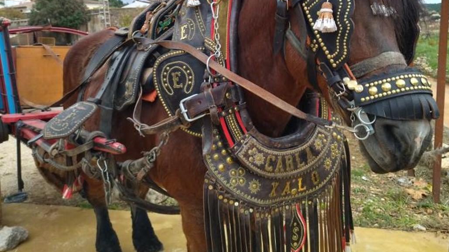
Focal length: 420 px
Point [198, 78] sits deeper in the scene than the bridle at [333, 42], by 26 cm.
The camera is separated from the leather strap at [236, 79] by 115 cm.
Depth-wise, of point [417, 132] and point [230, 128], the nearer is point [417, 132].
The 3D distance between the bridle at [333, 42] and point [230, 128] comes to 39 cm.
